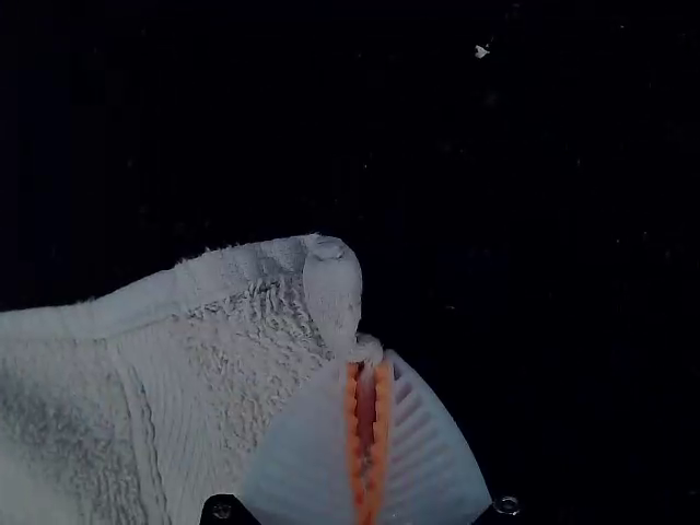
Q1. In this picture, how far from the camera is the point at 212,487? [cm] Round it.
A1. Roughly 12 cm.

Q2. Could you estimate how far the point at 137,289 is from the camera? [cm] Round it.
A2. Roughly 13 cm.

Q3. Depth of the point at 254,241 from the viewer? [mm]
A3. Roughly 120 mm.

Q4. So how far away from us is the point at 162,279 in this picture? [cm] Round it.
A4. Roughly 13 cm.

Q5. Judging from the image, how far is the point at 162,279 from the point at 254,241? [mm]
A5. Roughly 24 mm.

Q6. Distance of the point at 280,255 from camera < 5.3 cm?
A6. No.

